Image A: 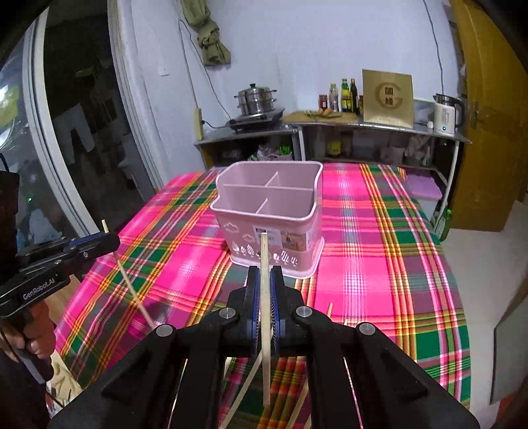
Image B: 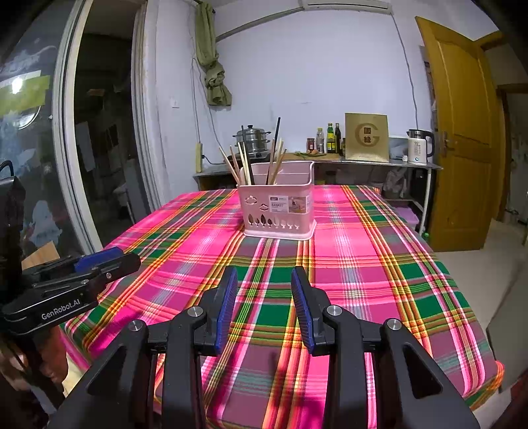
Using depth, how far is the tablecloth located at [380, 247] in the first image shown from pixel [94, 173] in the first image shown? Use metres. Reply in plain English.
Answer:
3.28 m or so.
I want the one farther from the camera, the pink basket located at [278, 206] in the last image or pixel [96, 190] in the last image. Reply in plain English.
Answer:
My answer is pixel [96, 190] in the last image.
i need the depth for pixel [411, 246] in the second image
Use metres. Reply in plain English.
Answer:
Somewhere near 0.30 m.
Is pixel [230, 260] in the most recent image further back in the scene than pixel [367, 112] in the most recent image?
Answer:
no
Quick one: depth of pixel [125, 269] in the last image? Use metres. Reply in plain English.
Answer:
Approximately 0.14 m.
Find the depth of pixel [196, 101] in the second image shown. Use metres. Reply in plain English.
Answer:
Approximately 1.40 m.
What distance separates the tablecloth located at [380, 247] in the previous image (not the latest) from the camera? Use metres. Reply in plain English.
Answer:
It's roughly 0.30 m from the lens.
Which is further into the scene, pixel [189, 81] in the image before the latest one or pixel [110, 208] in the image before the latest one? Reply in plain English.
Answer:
Pixel [110, 208] in the image before the latest one is further away.
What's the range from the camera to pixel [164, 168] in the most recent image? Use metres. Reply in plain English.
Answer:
Somewhere near 1.23 m.
